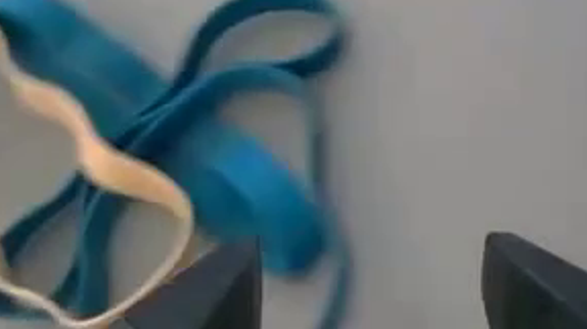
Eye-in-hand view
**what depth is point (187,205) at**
21.9 centimeters

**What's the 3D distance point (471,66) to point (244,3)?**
8.5 centimeters

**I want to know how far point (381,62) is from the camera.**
23.2 centimeters

